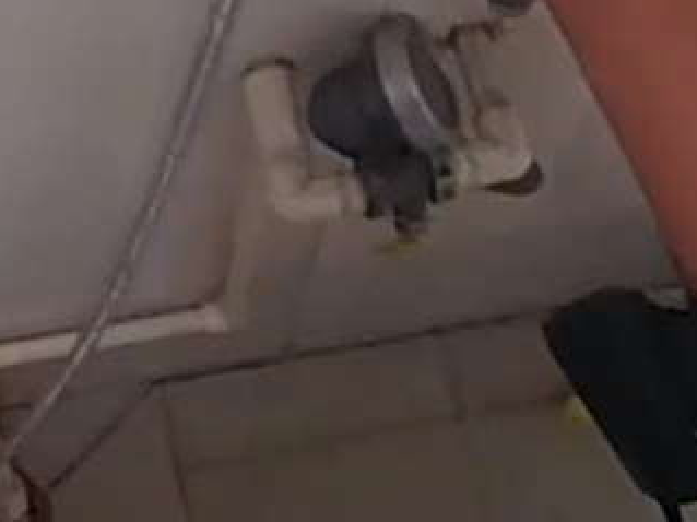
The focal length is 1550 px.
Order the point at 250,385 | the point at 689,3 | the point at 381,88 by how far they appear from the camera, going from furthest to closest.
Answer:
the point at 250,385, the point at 381,88, the point at 689,3

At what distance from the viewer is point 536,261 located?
1.310m

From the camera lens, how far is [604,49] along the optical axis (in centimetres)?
51.7

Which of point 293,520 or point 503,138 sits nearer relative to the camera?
point 503,138

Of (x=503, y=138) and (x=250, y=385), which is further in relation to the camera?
(x=250, y=385)

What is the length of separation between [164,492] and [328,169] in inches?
29.68

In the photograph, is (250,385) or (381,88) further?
(250,385)

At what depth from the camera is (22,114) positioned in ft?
3.053

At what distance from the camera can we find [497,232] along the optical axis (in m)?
1.325

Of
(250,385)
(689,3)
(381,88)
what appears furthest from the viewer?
(250,385)

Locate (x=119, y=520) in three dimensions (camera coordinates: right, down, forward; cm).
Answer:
(-23.6, 26.9, 158.7)

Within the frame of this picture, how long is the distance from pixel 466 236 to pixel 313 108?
0.444 m

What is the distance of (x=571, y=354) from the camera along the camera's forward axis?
0.535 m

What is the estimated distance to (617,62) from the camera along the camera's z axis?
20.26 inches

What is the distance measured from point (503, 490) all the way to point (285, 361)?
251 millimetres

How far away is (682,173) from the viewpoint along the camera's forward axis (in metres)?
0.510

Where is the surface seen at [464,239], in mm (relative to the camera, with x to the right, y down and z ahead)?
(98, -19, 1350)

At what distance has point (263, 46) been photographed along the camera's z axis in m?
0.911

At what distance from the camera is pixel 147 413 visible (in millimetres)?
1582

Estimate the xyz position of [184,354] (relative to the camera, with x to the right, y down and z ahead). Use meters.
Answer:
(-0.167, 0.096, 1.580)

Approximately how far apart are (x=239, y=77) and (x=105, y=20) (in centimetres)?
12.4

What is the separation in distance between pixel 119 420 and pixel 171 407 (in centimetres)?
5.6

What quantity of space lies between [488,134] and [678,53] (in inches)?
17.64
